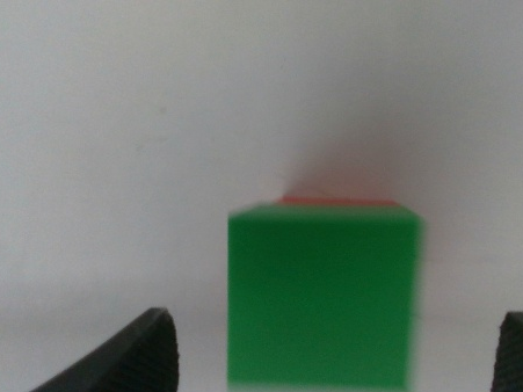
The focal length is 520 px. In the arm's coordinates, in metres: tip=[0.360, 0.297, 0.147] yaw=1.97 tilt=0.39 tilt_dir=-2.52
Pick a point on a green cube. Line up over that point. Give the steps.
Green cube: at (321, 297)
Going straight down, the gripper lands at: (334, 342)
Gap right in the image ≈ -0.004 m
Gap up in the image ≈ 0.011 m
Image right, in the arm's axes = (cos(yaw), sin(yaw)) = (cos(1.97), sin(1.97)) = (-0.389, 0.921)
Image up, in the arm's axes = (-sin(yaw), cos(yaw)) = (-0.921, -0.389)
Move = gap right · image right + gap up · image up = -0.004 · (-0.389, 0.921) + 0.011 · (-0.921, -0.389) = (-0.009, -0.008) m
Target = tip + move = (0.360, 0.297) + (-0.009, -0.008) = (0.351, 0.289) m
Length of the move = √((-0.009)² + (-0.008)²) = 0.012 m
Lined up before moving (within 0.02 m)? 0.012 < 0.02, so yes
